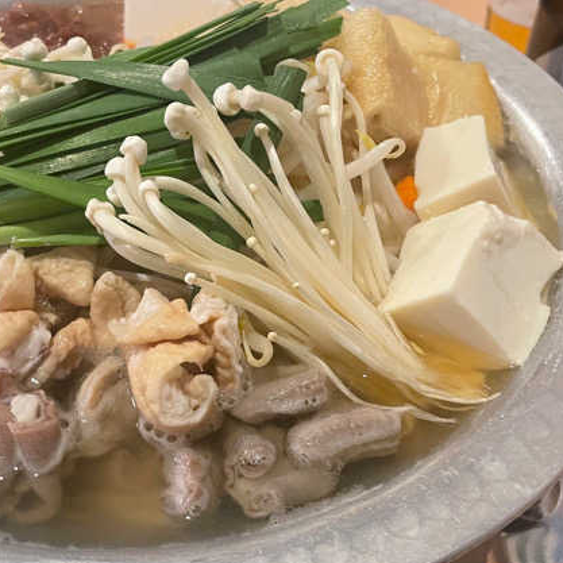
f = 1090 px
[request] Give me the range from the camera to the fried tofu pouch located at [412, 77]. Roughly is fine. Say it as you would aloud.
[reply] Thirty-five centimetres.
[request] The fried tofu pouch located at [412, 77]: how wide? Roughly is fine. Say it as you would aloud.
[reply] Four centimetres.
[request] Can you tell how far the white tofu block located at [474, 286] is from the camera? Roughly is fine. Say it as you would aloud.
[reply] Twenty-nine centimetres.
